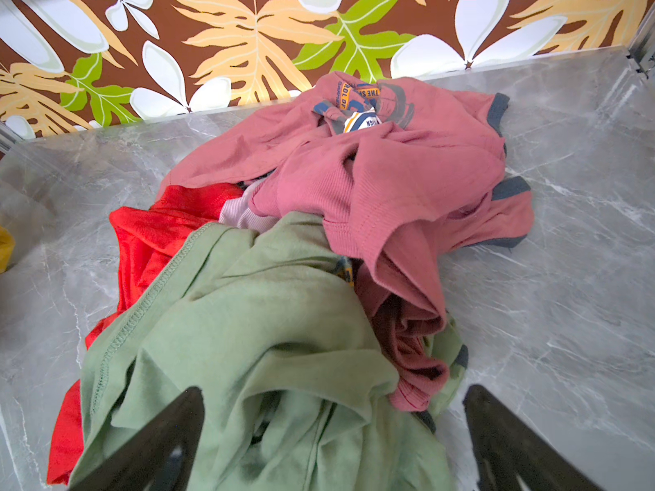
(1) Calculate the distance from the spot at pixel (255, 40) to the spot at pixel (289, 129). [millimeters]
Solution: About 176 millimeters.
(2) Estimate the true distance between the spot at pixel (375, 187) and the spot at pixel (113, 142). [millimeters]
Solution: They're about 600 millimeters apart.
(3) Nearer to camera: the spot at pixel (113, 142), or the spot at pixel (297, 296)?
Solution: The spot at pixel (297, 296) is closer to the camera.
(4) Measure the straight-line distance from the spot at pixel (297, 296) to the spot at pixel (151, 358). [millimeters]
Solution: Just about 106 millimeters.
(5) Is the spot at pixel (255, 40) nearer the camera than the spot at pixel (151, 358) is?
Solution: no
